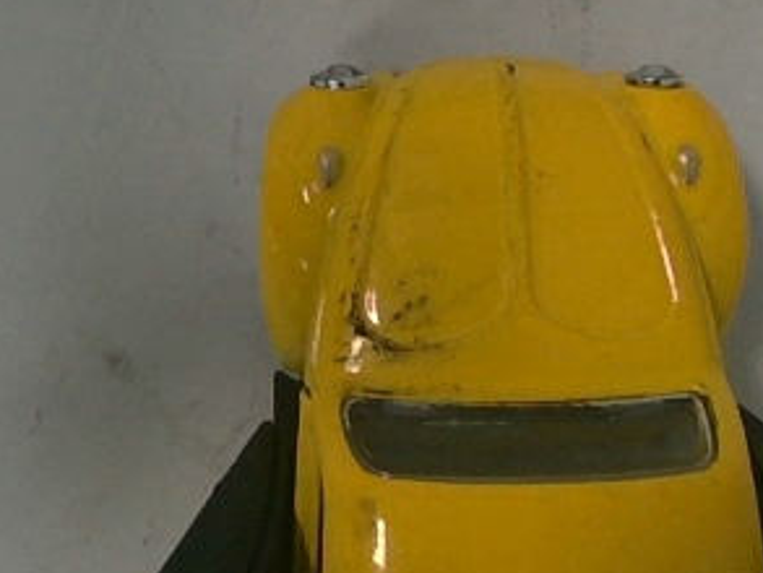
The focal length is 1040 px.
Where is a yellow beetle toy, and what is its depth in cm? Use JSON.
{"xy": [519, 433], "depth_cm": 8.3}
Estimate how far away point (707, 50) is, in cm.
12.5
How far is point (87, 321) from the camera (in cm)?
11.3
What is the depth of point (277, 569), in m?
0.081
